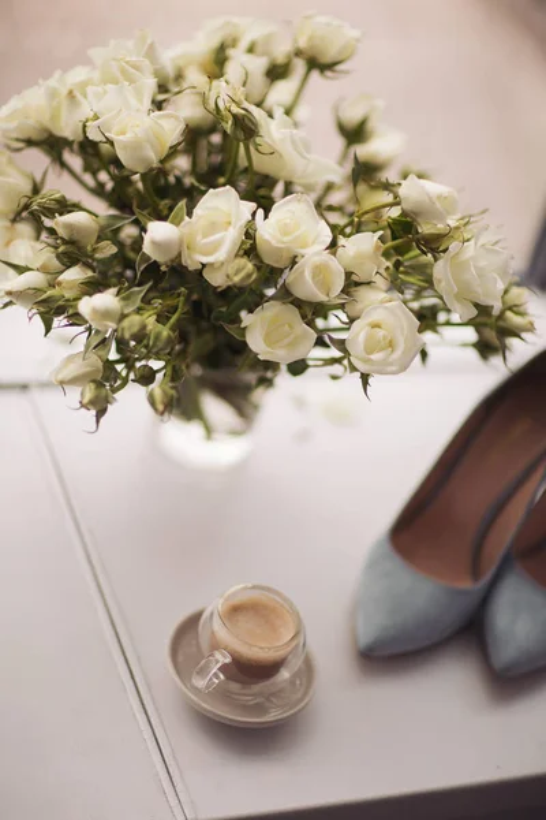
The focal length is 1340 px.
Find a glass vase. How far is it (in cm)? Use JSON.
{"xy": [212, 420], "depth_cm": 123.1}
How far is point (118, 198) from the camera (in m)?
1.075
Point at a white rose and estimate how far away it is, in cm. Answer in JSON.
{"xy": [288, 152], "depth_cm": 100.0}
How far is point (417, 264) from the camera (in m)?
1.010
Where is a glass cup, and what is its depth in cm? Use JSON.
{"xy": [249, 643], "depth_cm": 99.1}
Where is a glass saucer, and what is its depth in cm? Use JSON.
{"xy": [224, 700], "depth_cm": 99.8}
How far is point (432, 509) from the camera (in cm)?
119.6
